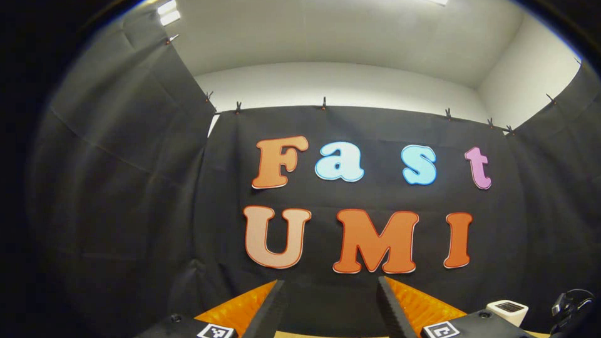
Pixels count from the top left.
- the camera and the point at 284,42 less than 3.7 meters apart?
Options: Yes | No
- Yes
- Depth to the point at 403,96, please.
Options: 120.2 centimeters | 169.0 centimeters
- 169.0 centimeters
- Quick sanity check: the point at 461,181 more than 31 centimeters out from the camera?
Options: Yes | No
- Yes
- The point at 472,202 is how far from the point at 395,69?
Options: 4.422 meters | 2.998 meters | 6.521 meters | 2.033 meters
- 2.033 meters
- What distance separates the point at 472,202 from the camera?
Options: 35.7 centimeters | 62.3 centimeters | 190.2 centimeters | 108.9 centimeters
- 62.3 centimeters
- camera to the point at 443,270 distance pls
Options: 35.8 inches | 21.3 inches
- 21.3 inches
